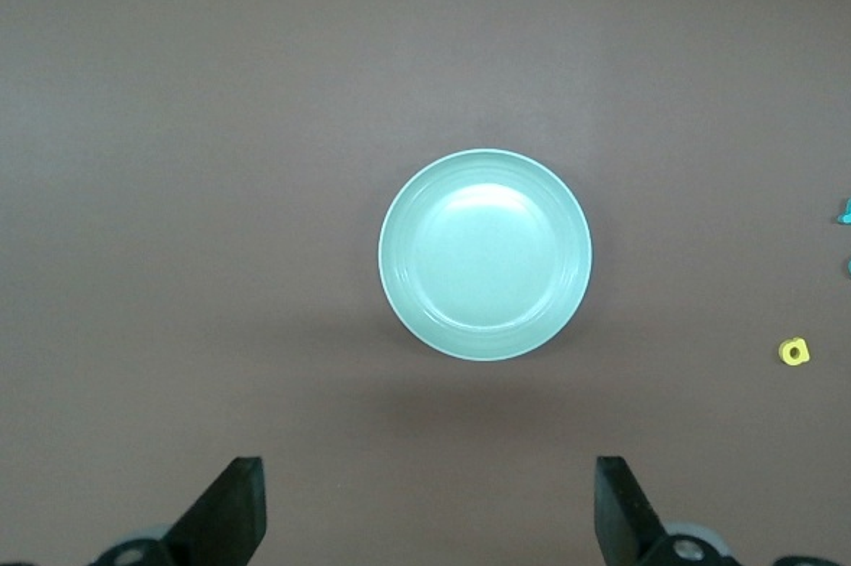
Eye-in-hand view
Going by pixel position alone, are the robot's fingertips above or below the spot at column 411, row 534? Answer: above
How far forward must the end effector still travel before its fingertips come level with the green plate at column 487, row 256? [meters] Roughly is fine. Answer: roughly 0.38 m
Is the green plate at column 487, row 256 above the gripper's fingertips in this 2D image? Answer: yes
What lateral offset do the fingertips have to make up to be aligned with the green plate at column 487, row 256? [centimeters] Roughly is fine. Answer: 3 cm to the right
